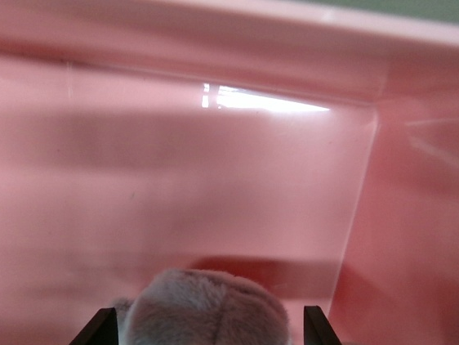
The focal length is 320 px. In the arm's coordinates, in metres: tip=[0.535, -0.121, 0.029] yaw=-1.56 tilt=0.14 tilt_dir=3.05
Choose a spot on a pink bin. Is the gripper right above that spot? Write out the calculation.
Pink bin: at (172, 164)
Where the gripper would land: (213, 283)
Gap right in the image ≈ -0.021 m
Gap up in the image ≈ 0.073 m
Image right, in the arm's axes = (cos(yaw), sin(yaw)) = (cos(-1.56), sin(-1.56)) = (0.011, -1.000)
Image up, in the arm's axes = (-sin(yaw), cos(yaw)) = (1.000, 0.011)
Move = gap right * image right + gap up * image up = -0.021 * (0.011, -1.000) + 0.073 * (1.000, 0.011) = (0.073, 0.022) m
Target = tip + move = (0.535, -0.121) + (0.073, 0.022) = (0.608, -0.099) m
Distance to move = sqrt(0.073^2 + 0.022^2) = 0.076 m
Lined up (within 0.02 m)? 0.076 >= 0.02, so no
